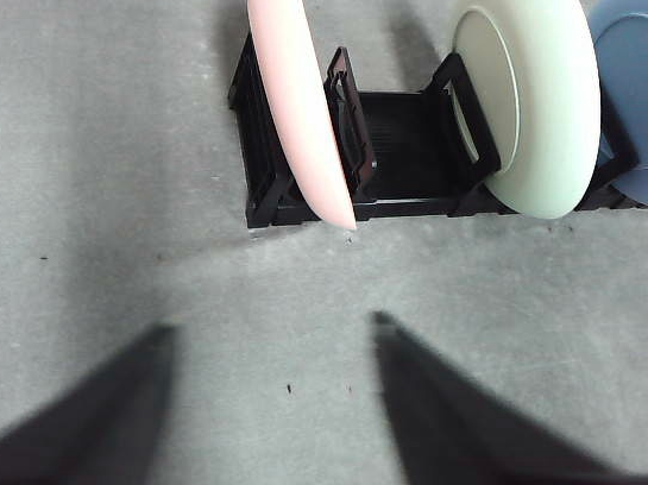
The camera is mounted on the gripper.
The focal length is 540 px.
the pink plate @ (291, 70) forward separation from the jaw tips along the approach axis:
6.6 inches
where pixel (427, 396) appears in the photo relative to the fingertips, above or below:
below
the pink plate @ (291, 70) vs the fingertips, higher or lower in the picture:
higher
